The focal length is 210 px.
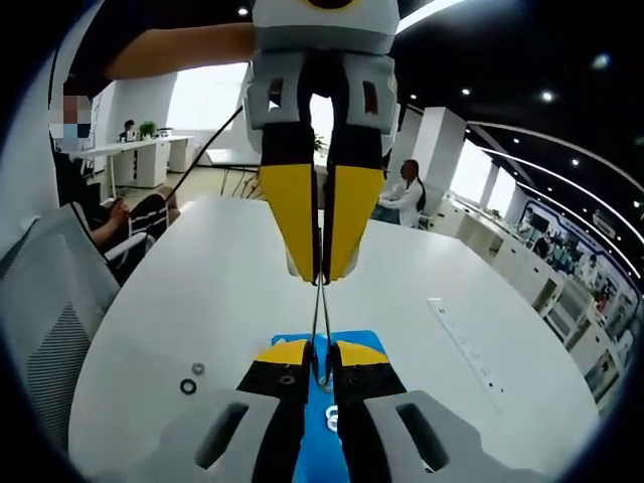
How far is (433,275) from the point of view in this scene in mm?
525

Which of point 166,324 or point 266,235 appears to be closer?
point 166,324

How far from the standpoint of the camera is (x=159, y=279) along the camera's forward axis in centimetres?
26.9

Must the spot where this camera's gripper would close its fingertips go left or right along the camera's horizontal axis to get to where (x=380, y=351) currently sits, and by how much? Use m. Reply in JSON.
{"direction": "right", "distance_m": 0.061}

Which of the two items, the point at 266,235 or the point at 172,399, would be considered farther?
the point at 266,235

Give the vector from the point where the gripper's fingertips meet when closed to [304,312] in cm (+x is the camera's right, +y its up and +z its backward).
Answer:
(-3.3, -3.8, -18.5)

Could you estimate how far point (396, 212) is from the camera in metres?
2.173

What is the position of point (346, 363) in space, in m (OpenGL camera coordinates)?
(0.010, -0.053, -0.085)

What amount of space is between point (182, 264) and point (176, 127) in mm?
4909

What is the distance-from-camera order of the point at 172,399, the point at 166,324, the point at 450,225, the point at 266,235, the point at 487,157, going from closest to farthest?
the point at 172,399 < the point at 166,324 < the point at 266,235 < the point at 450,225 < the point at 487,157

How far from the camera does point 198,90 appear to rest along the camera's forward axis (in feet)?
9.787

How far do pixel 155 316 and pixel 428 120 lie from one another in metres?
4.922

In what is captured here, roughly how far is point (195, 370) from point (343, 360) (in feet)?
0.636

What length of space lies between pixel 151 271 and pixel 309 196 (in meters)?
0.352

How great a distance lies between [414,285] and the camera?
1.497ft

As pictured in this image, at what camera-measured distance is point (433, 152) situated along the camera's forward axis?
3.435m

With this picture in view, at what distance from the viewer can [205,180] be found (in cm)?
312.4

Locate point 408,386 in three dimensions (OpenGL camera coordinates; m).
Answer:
(0.112, -0.187, -0.222)

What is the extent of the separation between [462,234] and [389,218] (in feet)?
4.507

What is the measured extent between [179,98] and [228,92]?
1195 mm

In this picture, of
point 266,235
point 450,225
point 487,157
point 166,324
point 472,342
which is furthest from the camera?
point 487,157

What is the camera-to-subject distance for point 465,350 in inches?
11.50

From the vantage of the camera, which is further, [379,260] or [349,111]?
[379,260]

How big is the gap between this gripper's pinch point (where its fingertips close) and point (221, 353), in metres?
0.163

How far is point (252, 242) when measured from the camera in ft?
1.477

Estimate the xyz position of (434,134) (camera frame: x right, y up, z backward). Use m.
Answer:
(2.187, 2.214, -3.369)

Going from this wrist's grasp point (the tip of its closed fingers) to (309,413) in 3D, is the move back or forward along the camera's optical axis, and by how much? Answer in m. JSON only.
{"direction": "forward", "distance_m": 0.046}
